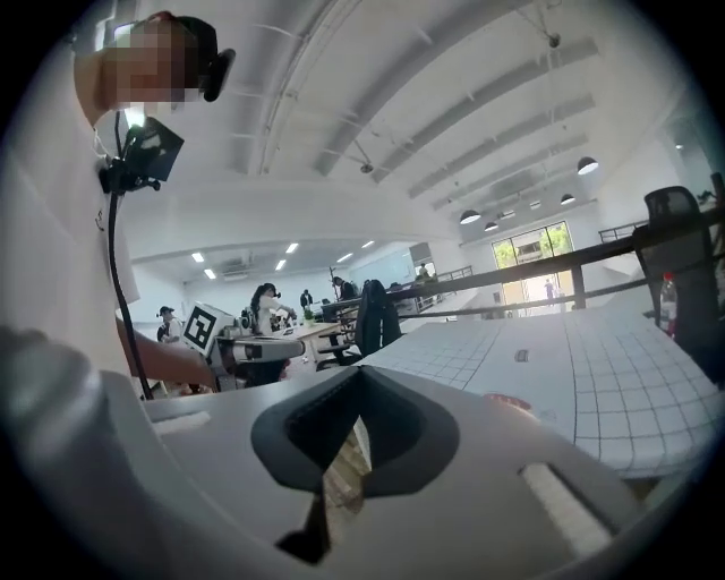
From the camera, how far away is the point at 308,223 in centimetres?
296.0

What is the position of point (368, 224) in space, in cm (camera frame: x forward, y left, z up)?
(378.5, -13.9, 132.6)

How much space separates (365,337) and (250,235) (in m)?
2.344

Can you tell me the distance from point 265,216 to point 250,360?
2970 mm

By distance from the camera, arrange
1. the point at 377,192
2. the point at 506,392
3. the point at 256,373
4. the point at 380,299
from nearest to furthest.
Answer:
the point at 256,373
the point at 506,392
the point at 380,299
the point at 377,192

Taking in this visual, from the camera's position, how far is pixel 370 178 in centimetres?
378.2

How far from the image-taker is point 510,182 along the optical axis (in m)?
3.961

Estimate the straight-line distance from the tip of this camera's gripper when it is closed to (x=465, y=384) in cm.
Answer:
51.4

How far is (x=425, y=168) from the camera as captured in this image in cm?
369.4

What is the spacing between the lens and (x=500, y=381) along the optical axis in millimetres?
375

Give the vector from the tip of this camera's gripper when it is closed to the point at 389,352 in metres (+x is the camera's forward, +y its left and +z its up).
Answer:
(0.744, -0.145, -0.311)

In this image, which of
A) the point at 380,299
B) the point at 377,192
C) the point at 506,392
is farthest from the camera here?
the point at 377,192

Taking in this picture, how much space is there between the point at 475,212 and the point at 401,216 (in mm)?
1902

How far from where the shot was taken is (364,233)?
366.7cm

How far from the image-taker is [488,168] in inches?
138.75

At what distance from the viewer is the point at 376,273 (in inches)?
223.70

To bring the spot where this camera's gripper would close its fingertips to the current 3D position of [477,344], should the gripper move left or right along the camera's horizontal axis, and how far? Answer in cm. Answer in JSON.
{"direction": "right", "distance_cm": 50.7}

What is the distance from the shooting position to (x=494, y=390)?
35.2 cm

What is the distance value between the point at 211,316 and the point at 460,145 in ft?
15.820

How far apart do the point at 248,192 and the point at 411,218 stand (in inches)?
162.07

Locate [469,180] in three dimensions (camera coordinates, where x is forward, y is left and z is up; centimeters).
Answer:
(411.0, -313.1, 300.2)

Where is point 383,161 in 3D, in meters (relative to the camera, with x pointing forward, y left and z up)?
(3.312, -0.460, 2.687)

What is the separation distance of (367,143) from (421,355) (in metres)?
3.544

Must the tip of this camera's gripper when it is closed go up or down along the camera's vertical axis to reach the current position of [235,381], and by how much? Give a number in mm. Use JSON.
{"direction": "down", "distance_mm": 89}

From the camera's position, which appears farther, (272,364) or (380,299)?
(380,299)

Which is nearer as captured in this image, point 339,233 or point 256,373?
point 256,373
